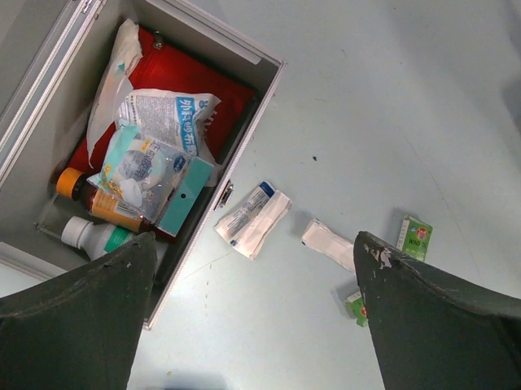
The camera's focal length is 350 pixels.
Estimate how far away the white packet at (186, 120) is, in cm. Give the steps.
Physical size ≈ 6.1 cm
Edges: (168, 143), (208, 93)
Size in pixels = √((208 − 168)² + (143 − 93)²) = 64 px
Distance = focal length × physical size / size in pixels = 350 × 6.1 / 64 = 33.4 cm
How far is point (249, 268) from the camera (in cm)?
41.4
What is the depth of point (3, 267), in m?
0.37
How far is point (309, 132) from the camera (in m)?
0.42
